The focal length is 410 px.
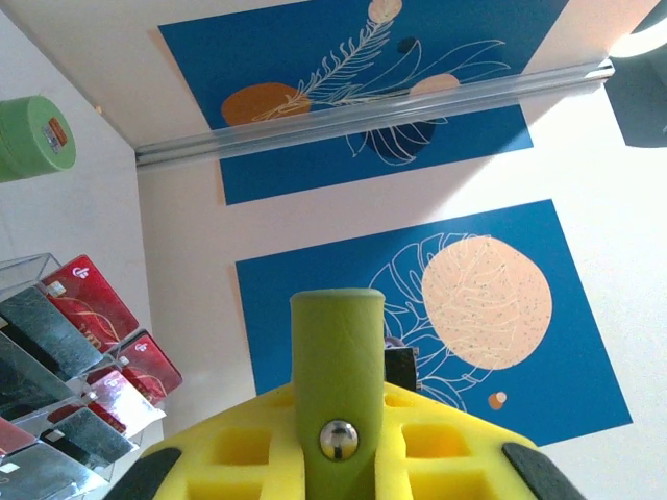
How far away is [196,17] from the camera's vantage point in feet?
1.733

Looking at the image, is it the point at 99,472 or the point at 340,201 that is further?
the point at 340,201

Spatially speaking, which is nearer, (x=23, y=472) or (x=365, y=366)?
(x=365, y=366)

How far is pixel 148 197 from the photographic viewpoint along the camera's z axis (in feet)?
2.506

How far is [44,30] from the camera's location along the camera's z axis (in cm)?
49.2

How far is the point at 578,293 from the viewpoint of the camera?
750mm

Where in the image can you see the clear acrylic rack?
[22,273]

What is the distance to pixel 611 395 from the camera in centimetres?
70.3

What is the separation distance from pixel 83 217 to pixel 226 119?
0.338 m

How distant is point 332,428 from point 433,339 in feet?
2.266

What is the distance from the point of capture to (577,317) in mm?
738

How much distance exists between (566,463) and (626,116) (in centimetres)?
69.3

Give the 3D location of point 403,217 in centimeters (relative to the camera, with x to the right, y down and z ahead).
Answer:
(13.2, -6.1, 77.7)

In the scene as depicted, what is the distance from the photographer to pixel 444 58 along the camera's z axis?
0.728 m

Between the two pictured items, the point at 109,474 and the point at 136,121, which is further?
the point at 136,121

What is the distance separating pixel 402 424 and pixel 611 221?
0.895 metres

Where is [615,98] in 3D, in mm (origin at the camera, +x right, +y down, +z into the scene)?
(594, -319, 856)

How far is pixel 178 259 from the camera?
28.94 inches
